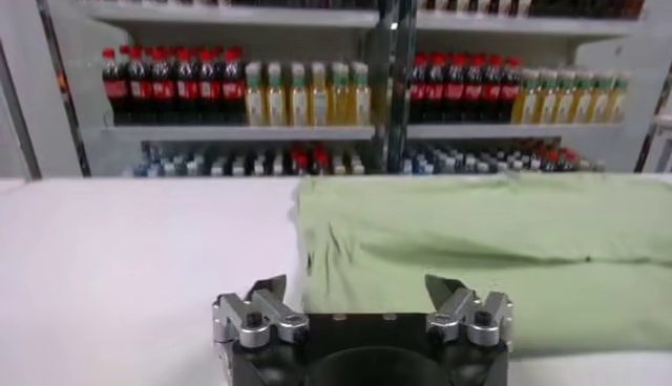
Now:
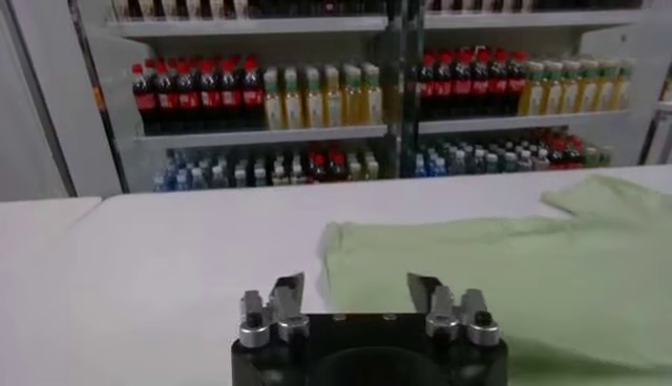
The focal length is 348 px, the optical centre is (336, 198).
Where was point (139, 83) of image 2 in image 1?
[109, 68]
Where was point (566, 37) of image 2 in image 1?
[561, 47]
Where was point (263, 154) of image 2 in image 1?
[243, 153]
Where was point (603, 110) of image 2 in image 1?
[597, 123]
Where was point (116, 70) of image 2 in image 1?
[85, 54]
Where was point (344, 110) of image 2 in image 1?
[330, 109]
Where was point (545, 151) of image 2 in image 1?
[537, 162]
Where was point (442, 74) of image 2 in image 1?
[434, 77]
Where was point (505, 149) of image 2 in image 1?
[497, 159]
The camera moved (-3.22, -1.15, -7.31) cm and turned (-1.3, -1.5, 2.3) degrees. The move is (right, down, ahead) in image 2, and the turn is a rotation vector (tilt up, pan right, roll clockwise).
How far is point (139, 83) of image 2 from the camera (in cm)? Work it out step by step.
In image 1: (109, 68)
Lens distortion: small
Without the rotation = (109, 68) rotated by (1.3, 1.5, -2.3) degrees = (115, 70)
Shift in x = 115 − 139 = -24 px
Pixels from centre = 115 − 336 = -221 px
Depth = (focal length × move right − pixels from centre × move ahead) ÷ shift = (348 × (-3.22) − (-221) × (-7.31)) ÷ (-24) = (-1120.56 − 1615.51) ÷ (-24) = -2736.07 ÷ (-24) = 114.0 cm
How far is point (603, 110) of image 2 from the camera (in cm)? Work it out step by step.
In image 1: (597, 123)
Lens distortion: small
Without the rotation = (597, 123) rotated by (1.3, 1.5, -2.3) degrees = (610, 102)
Shift in y = 102 − 110 = -8 px, too small to triangulate
Estimated depth ≈ 135.7 cm
